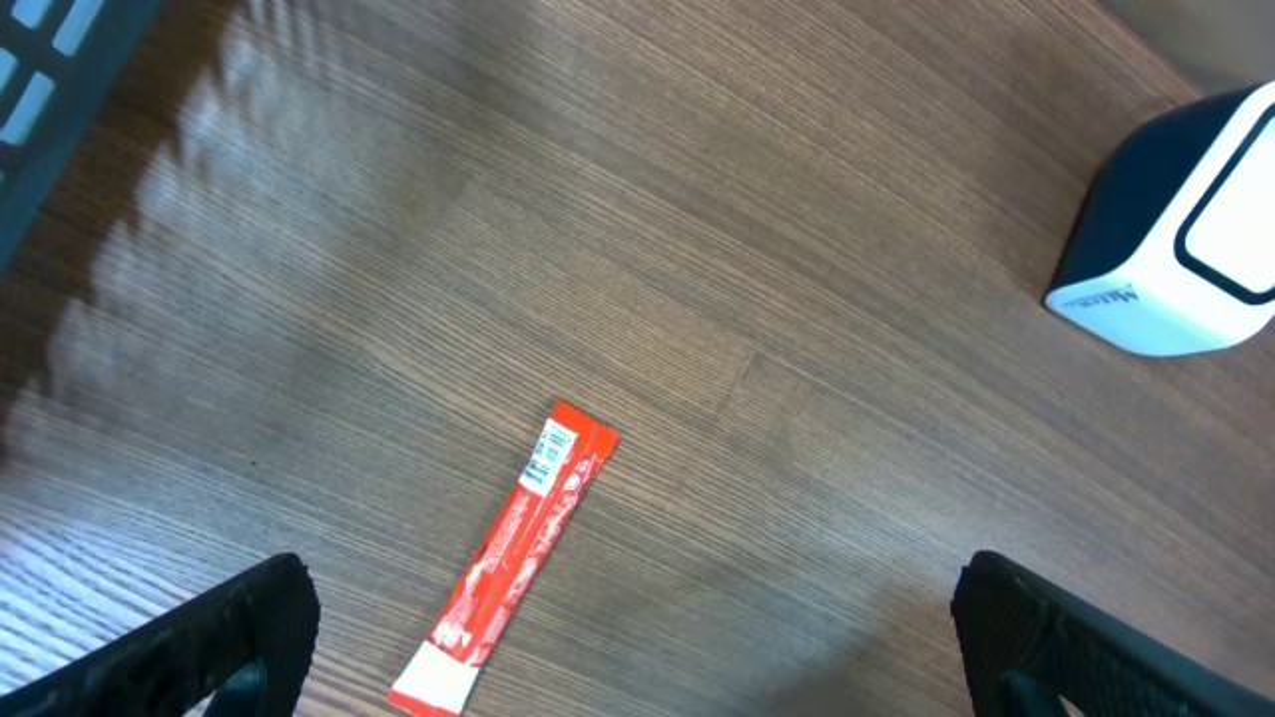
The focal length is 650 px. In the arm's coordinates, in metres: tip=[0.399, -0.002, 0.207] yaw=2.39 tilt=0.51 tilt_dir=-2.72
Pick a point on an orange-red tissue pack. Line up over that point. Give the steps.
Orange-red tissue pack: at (578, 441)
Where the gripper would land: (538, 435)
Gap right in the picture ≈ 0.020 m
Gap up in the picture ≈ -0.003 m
Picture right, in the arm's axes = (cos(yaw), sin(yaw)) = (cos(2.39), sin(2.39)) = (-0.731, 0.683)
Picture up, in the arm's axes = (-sin(yaw), cos(yaw)) = (-0.683, -0.731)
Move = gap right × picture right + gap up × picture up = 0.020 × (-0.731, 0.683) + (-0.003) × (-0.683, -0.731) = (-0.013, 0.016) m
New position = tip + move = (0.399, -0.002) + (-0.013, 0.016) = (0.386, 0.014) m
Length of the move = √((-0.013)² + 0.016²) = 0.021 m
Already lined up (within 0.02 m)? 0.021 ≥ 0.02, so no
